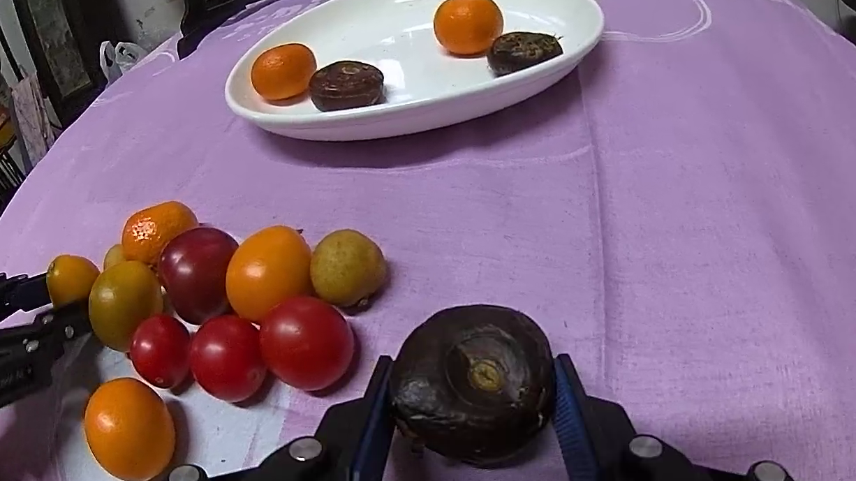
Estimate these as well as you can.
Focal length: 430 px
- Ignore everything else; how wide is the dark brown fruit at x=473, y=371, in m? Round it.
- Roughly 0.04 m.
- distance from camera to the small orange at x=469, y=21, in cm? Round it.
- Roughly 24 cm.
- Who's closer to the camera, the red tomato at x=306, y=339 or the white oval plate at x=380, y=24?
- The red tomato.
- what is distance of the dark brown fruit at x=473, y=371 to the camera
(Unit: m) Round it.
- Roughly 0.10 m.
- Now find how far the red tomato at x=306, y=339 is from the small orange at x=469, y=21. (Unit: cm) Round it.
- Roughly 21 cm.
